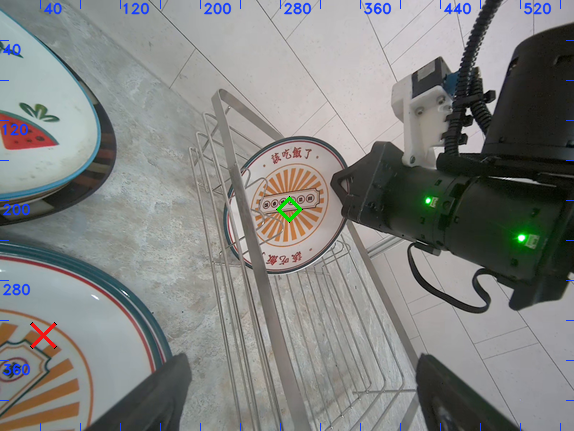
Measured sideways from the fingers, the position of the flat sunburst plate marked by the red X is 15 cm to the left.
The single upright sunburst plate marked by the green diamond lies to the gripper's left.
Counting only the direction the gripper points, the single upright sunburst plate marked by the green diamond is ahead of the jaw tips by 23 cm.
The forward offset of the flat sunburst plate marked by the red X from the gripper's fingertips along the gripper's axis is 4 cm.
